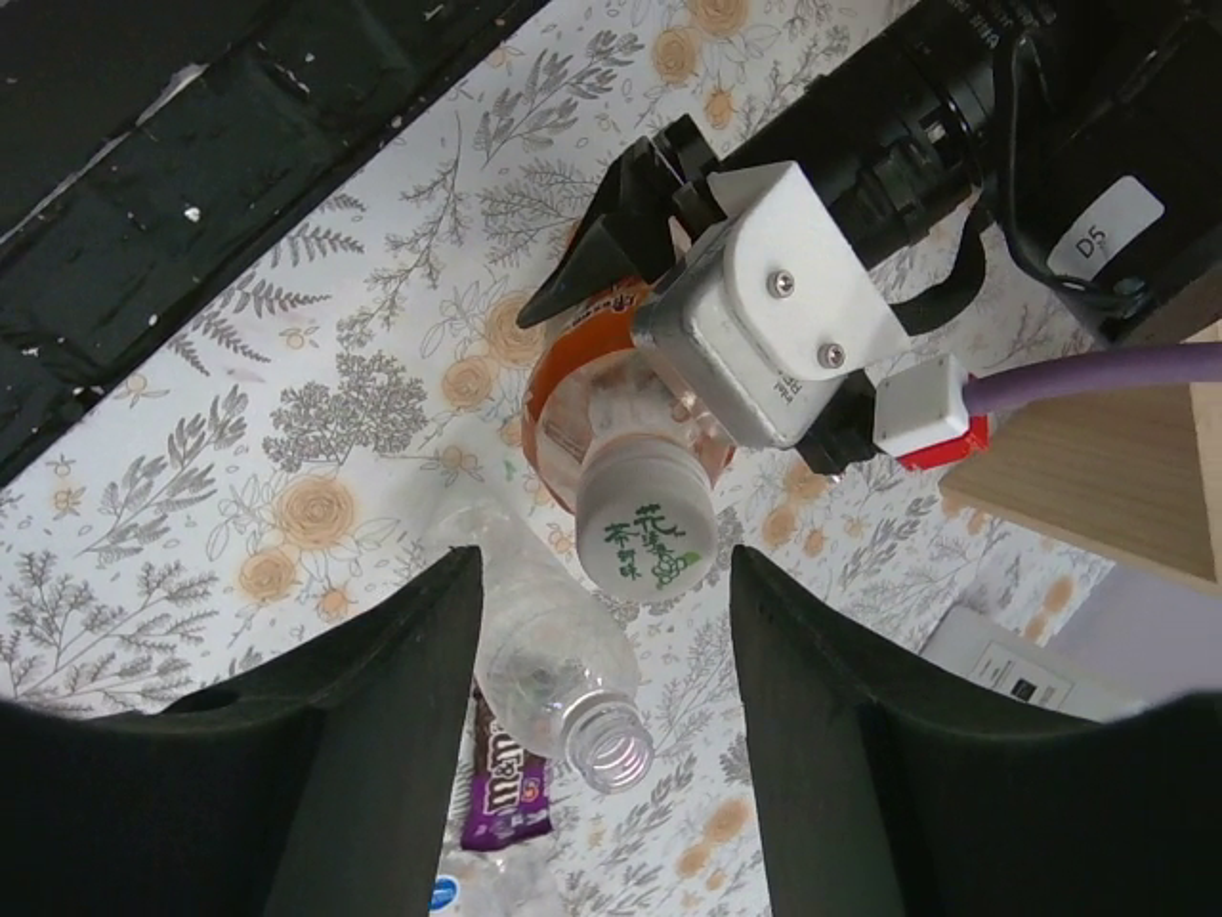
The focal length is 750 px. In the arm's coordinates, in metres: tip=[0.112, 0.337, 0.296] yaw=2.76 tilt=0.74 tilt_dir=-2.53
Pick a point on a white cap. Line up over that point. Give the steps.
White cap: pixel (646, 520)
Going straight down, the gripper lands at: (587, 549)
Error right in the picture ~ 0.010 m
Error up in the picture ~ 0.006 m
Picture right, in the arm's axes = (cos(yaw), sin(yaw)) = (cos(2.76), sin(2.76)) = (-0.928, 0.372)
Picture up, in the arm's axes = (-sin(yaw), cos(yaw)) = (-0.372, -0.928)
Move = error right * picture right + error up * picture up = 0.010 * (-0.928, 0.372) + 0.006 * (-0.372, -0.928) = (-0.012, -0.002) m
Target = tip + move = (0.112, 0.337) + (-0.012, -0.002) = (0.100, 0.335) m
Length of the move = sqrt((-0.012)**2 + (-0.002)**2) = 0.012 m
Lined up to begin with (within 0.02 m)? 0.012 < 0.02, so yes
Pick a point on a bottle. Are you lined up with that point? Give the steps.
Bottle: pixel (631, 453)
Going straight down, the gripper lands at: (587, 549)
Error right in the picture ~ 0.014 m
Error up in the picture ~ 0.017 m
Picture right, in the arm's axes = (cos(yaw), sin(yaw)) = (cos(2.76), sin(2.76)) = (-0.928, 0.372)
Picture up, in the arm's axes = (-sin(yaw), cos(yaw)) = (-0.372, -0.928)
Move = error right * picture right + error up * picture up = 0.014 * (-0.928, 0.372) + 0.017 * (-0.372, -0.928) = (-0.019, -0.011) m
Target = tip + move = (0.112, 0.337) + (-0.019, -0.011) = (0.093, 0.326) m
Length of the move = sqrt((-0.019)**2 + (-0.011)**2) = 0.022 m
Lined up (within 0.02 m)? 0.022 >= 0.02, so no
